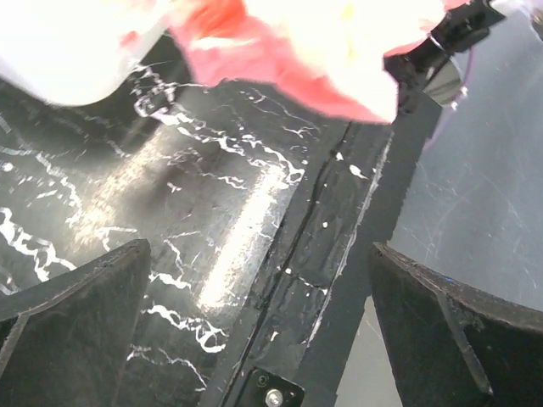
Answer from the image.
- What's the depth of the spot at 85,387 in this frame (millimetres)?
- 95 mm
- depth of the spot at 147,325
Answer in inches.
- 15 in
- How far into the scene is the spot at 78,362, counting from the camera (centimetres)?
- 9 cm
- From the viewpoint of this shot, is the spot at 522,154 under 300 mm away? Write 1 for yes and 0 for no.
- 0
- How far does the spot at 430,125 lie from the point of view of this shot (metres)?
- 0.56 m
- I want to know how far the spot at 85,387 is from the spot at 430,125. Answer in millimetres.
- 579 mm
